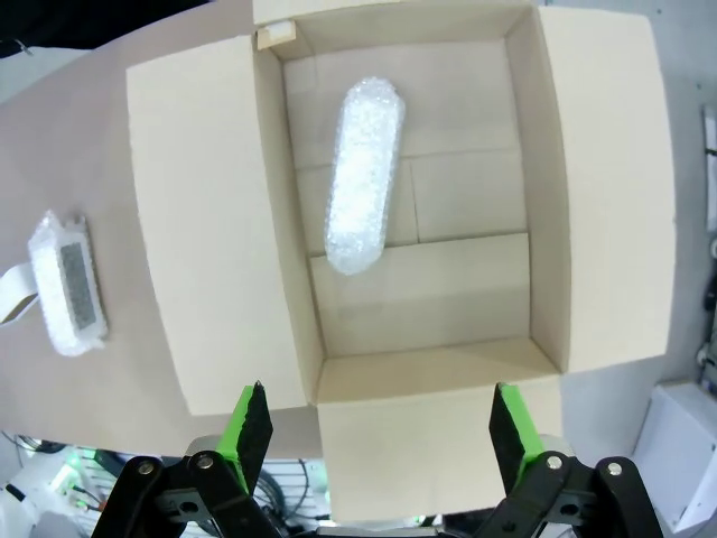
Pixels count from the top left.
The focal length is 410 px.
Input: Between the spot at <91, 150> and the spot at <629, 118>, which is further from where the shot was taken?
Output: the spot at <91, 150>
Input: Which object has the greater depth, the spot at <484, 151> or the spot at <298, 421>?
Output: the spot at <298, 421>
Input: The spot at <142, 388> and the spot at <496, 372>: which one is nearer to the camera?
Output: the spot at <496, 372>
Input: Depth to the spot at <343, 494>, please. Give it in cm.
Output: 36.8 cm
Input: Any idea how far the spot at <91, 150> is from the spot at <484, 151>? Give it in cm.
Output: 48.5 cm
